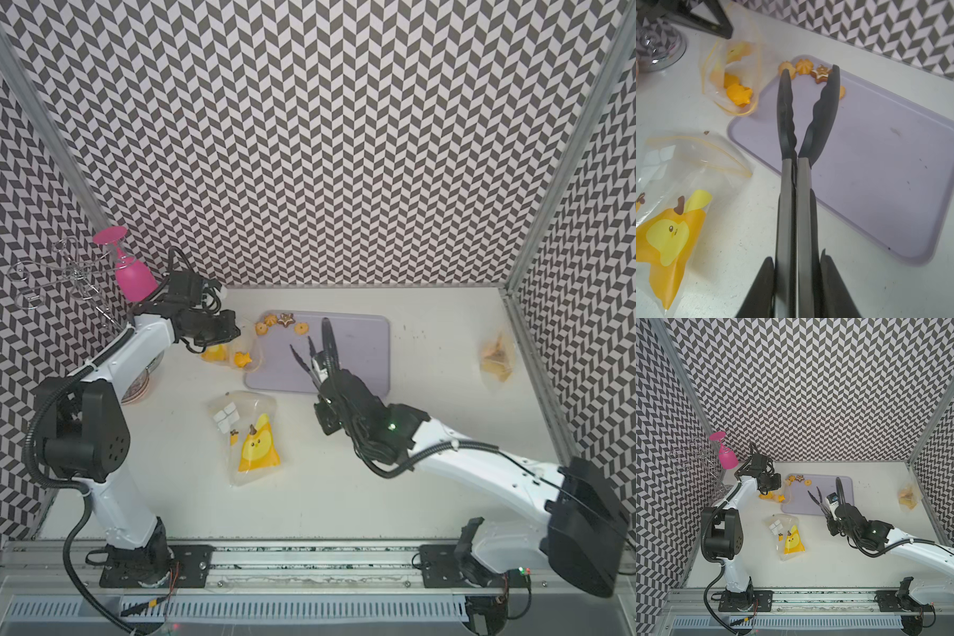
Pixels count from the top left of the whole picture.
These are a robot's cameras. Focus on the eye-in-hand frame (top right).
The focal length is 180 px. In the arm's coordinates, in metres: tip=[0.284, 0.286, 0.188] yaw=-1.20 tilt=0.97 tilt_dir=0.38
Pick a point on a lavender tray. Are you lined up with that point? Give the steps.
Lavender tray: pixel (892, 179)
Where the gripper would land if it went straight down: (781, 264)
Gap right in the picture: about 0.185 m
Gap up in the picture: about 0.123 m
Picture right, in the arm's axes = (cos(yaw), sin(yaw)) = (cos(-1.20), sin(-1.20)) = (0.362, -0.932)
Picture up, in the arm's axes = (-sin(yaw), cos(yaw)) = (0.932, 0.362)
Move = gap right * picture right + gap up * picture up = 0.185 * (0.362, -0.932) + 0.123 * (0.932, 0.362) = (0.182, -0.128) m
Target = tip + move = (0.284, 0.286) + (0.182, -0.128) = (0.466, 0.158) m
Distance to move = sqrt(0.182^2 + (-0.128)^2) = 0.223 m
Lined up (within 0.02 m)? 0.223 >= 0.02, so no
